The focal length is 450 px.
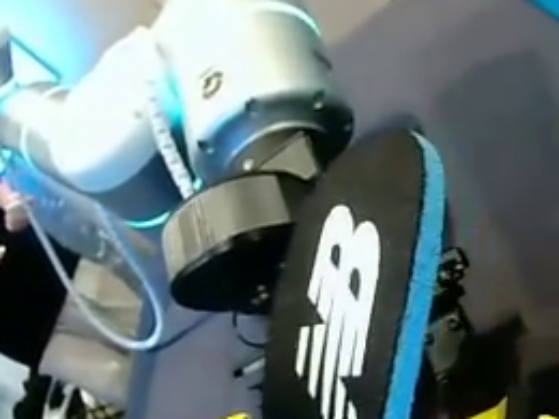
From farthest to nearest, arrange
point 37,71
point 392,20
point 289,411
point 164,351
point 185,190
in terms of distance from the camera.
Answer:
point 37,71 > point 392,20 > point 164,351 > point 185,190 > point 289,411

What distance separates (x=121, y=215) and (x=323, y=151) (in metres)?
0.178

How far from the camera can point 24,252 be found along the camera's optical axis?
1.126 m

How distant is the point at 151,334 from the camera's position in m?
0.567

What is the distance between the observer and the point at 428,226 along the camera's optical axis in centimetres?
8.1

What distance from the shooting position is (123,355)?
119.2 cm

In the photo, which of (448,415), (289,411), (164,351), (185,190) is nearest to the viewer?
(289,411)

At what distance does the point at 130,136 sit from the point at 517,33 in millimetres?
344

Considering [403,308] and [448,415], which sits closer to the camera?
[403,308]

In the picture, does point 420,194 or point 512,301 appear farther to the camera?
point 512,301

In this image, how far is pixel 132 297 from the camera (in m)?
1.259

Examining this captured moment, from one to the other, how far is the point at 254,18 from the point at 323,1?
1327mm

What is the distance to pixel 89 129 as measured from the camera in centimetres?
29.1

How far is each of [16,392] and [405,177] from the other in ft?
9.442

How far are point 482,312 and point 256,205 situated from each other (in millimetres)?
155

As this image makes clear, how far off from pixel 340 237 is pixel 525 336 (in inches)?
6.20

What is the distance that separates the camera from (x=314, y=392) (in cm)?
10.2

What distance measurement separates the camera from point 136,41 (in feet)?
0.983

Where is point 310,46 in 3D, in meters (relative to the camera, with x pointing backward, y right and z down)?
(-0.250, 0.014, -0.094)

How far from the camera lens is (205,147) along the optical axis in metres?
0.238

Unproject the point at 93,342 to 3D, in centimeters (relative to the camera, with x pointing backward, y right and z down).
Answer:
(-117.0, -54.3, 35.0)

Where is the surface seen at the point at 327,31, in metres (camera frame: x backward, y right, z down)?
(-1.508, 0.142, -0.629)
